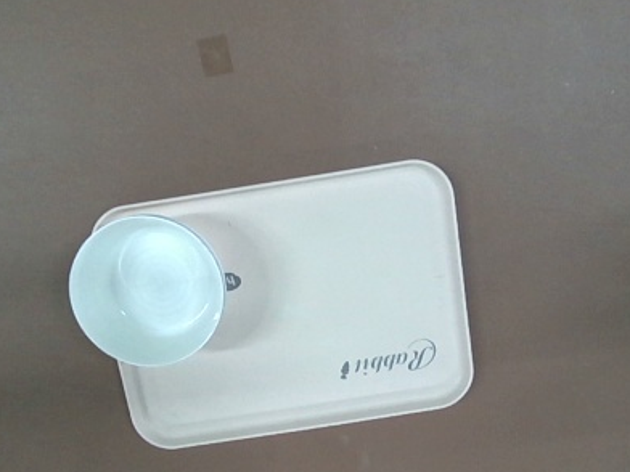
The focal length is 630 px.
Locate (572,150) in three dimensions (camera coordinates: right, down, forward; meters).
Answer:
(0.216, -0.072, 0.524)

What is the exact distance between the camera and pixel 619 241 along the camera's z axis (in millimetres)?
534

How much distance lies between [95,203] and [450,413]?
14.23 inches

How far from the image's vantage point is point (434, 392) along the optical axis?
1.800 ft

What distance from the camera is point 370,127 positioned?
521mm

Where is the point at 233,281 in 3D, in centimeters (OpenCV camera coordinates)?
(-7.0, 4.0, 53.6)

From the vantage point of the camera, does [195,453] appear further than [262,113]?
Yes

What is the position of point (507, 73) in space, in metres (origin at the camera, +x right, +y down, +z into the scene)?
(0.157, -0.132, 0.516)

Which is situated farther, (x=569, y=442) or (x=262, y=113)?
(x=569, y=442)

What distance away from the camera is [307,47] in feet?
1.68

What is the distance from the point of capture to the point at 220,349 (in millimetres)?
543

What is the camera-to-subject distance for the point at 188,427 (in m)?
0.55

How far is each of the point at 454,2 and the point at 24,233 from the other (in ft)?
1.32

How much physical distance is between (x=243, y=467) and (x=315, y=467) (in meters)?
0.07

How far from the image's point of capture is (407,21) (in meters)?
0.51

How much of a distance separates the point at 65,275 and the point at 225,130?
18.6 cm

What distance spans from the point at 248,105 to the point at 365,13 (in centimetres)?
11.8

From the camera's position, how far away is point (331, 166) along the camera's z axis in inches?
20.67

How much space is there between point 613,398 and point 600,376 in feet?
0.09

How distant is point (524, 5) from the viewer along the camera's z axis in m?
0.51
